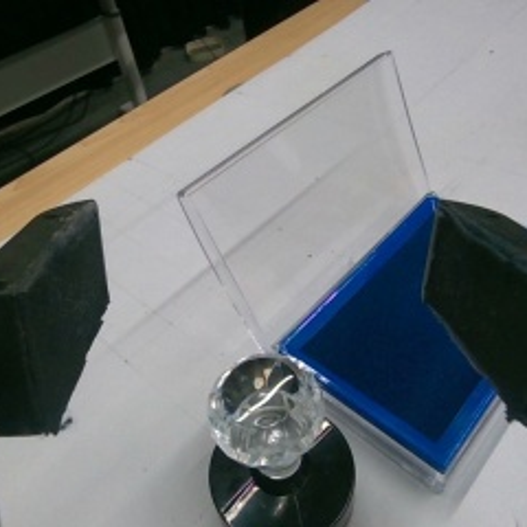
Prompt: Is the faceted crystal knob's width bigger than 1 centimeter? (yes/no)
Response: yes

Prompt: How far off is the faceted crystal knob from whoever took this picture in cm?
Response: roughly 14.0 centimeters

